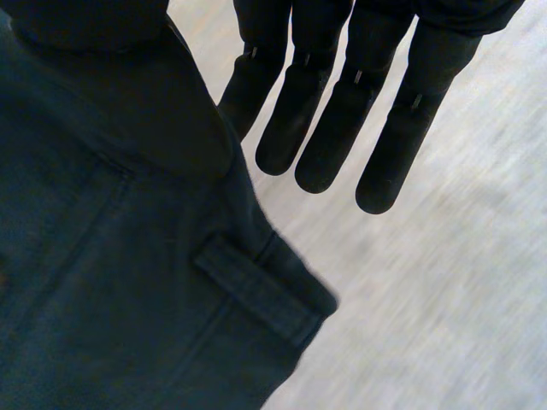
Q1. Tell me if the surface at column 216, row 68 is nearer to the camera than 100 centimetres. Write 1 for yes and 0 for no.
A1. 1

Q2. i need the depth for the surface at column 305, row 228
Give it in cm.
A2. 52.9

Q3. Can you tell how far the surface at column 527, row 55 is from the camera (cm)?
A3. 51.9

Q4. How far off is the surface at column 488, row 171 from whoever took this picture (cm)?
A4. 48.4

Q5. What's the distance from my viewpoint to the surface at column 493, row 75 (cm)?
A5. 52.3

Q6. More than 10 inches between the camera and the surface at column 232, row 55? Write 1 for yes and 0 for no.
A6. 1

